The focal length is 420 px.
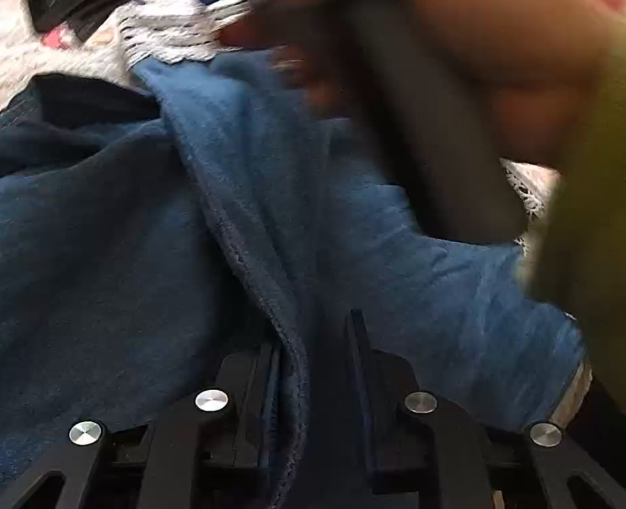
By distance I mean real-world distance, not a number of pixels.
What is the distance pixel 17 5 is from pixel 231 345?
28.4cm

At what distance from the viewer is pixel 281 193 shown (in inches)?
5.64

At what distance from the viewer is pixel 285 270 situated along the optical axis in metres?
0.127

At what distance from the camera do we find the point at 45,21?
11.1cm

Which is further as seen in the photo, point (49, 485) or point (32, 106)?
point (32, 106)

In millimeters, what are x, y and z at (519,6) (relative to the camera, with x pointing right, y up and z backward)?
(51, 60, -78)

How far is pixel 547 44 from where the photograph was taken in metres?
0.081

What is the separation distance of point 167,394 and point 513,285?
169 mm

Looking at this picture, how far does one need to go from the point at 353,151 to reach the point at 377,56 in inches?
3.52

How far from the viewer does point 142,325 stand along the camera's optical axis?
105mm

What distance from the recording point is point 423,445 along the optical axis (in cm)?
7.3

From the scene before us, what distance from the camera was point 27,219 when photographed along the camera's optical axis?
0.091 m

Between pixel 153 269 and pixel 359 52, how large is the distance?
86 millimetres

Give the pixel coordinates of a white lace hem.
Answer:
(171, 37)

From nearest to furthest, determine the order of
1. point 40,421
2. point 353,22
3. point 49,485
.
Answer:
point 49,485, point 40,421, point 353,22

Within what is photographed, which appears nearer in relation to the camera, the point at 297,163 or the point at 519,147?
the point at 519,147

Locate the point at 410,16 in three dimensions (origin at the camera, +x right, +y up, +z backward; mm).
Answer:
(26, 64, -96)

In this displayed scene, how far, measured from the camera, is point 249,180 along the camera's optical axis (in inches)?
5.42
